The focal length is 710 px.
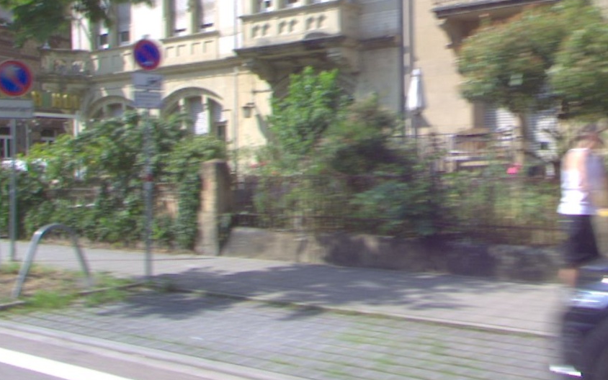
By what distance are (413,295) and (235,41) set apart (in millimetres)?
14211

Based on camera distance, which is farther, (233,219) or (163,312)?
(233,219)

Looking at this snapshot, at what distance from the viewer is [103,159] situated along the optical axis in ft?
47.8

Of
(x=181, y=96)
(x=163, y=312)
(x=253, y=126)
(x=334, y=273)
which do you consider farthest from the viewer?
(x=181, y=96)

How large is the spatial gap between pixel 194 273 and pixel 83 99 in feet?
55.6

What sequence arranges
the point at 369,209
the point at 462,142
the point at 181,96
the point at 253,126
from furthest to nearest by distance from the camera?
the point at 181,96 → the point at 253,126 → the point at 462,142 → the point at 369,209

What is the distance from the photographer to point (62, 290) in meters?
9.54

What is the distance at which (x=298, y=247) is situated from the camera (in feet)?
37.1

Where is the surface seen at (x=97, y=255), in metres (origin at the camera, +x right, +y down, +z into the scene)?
(-3.49, 1.08, 13.30)

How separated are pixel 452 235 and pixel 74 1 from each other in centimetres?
646

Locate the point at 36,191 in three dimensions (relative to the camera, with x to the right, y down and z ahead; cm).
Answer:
(-554, 3, 1644)

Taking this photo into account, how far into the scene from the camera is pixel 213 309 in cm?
815

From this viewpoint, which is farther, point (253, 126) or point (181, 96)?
point (181, 96)

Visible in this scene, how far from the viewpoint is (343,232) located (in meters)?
10.9

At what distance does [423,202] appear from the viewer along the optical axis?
10.9m

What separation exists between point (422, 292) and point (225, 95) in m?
13.9

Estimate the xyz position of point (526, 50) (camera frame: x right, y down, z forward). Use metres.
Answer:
(2.90, -1.76, 8.89)

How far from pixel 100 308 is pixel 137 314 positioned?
1.95 feet

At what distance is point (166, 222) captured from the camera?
1352 centimetres

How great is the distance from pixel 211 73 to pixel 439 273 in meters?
13.6

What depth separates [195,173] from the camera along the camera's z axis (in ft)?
41.9

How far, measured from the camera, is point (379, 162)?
37.6 feet

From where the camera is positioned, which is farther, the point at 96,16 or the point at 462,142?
the point at 462,142
